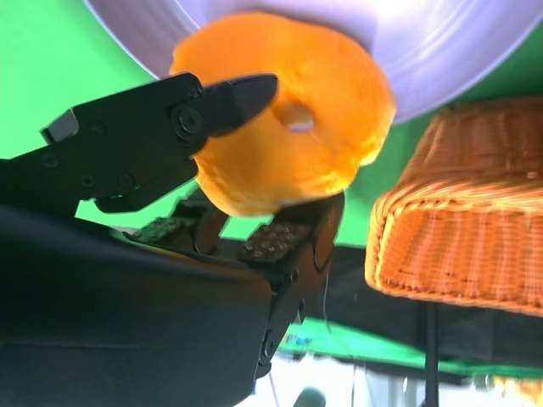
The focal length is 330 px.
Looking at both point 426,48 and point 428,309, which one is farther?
point 428,309

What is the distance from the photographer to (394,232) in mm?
218

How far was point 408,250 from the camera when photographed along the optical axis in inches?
11.23

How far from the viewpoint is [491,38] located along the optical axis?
147mm

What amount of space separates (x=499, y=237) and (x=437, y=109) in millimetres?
137

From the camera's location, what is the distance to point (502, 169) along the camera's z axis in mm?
148

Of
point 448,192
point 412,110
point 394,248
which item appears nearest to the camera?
point 448,192

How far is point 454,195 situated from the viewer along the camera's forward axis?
0.482ft

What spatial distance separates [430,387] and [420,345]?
0.257ft

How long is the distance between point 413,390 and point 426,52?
4.813 feet

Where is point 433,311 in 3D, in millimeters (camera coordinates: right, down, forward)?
(339, 235, 706)

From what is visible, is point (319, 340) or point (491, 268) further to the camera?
point (319, 340)

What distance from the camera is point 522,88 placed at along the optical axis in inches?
7.10

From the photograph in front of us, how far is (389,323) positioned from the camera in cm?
72.1

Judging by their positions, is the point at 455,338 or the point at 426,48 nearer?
the point at 426,48

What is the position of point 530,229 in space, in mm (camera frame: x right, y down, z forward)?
(208, 22, 266)

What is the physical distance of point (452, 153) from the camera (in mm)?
170

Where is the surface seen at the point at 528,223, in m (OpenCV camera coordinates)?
(0.206, 0.017, 0.267)

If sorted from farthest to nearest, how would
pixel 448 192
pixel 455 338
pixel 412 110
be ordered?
pixel 455 338 > pixel 412 110 > pixel 448 192

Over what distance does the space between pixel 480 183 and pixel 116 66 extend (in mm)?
221

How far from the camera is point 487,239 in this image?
26.9 cm

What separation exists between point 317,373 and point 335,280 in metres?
0.974

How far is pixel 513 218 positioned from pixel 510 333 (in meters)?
0.573
